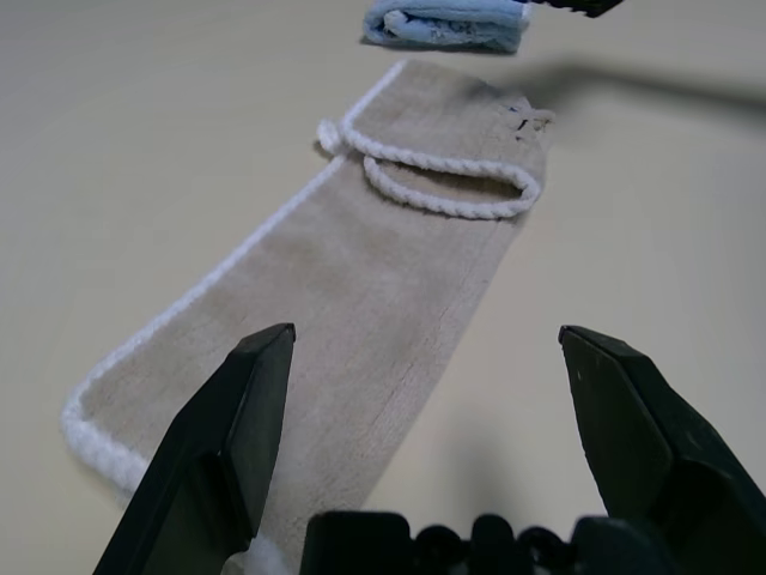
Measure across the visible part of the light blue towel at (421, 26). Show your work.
Physical span ~ 14.3 cm
Endpoints: (364, 26), (526, 26)
Span in pixels = 526 - 364 = 162 px
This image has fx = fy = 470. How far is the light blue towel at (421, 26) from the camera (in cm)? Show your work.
Depth = focal length * physical span / span in pixels = 470 * 14.3 / 162 = 41.5 cm
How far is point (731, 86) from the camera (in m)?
0.396
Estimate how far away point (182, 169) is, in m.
0.297
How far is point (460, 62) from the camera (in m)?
0.415
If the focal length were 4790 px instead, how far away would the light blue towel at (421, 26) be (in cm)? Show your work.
Depth = focal length * physical span / span in pixels = 4790 * 14.3 / 162 = 422.8 cm
